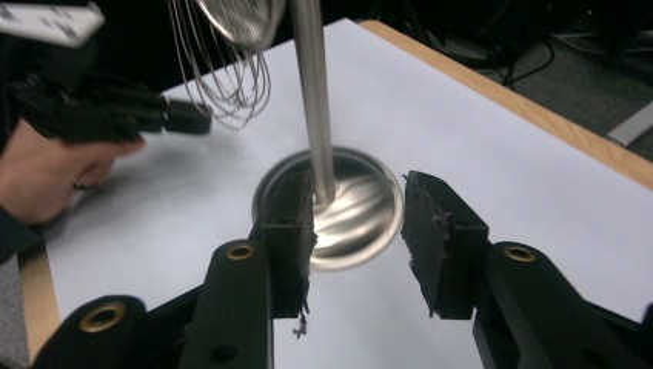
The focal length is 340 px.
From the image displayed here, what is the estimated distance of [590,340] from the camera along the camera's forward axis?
48 millimetres

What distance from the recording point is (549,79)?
1.44 metres

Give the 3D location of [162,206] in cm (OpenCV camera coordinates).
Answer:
(-16.8, 2.4, 34.3)

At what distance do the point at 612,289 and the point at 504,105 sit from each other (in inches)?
9.76

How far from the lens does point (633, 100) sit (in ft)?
4.32

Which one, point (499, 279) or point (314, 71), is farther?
point (314, 71)

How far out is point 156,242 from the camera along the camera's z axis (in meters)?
0.32

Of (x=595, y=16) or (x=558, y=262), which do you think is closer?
(x=558, y=262)

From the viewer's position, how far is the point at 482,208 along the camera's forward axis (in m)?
0.32

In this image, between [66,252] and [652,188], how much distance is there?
0.58 meters

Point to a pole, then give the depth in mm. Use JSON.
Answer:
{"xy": [311, 99], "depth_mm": 231}

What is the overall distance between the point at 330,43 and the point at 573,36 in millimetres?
1679

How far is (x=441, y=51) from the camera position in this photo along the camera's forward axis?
58.00 inches

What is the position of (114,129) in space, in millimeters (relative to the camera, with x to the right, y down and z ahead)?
(-170, -44, 268)

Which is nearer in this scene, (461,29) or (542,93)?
(542,93)

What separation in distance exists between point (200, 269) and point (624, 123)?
151.9 centimetres

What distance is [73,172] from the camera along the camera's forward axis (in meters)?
0.29

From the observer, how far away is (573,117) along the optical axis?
4.215ft
